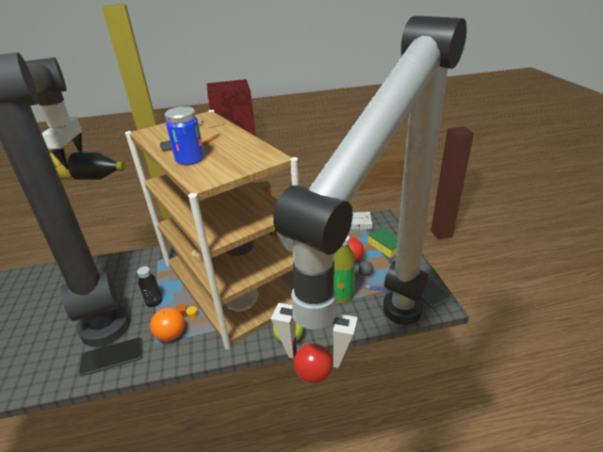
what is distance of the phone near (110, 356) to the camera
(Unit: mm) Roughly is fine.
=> 978
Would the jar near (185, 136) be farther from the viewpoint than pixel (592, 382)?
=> No.
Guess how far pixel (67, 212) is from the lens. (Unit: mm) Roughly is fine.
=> 869
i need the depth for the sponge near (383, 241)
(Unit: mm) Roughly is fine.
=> 1250
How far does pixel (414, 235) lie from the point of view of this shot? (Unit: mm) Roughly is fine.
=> 883
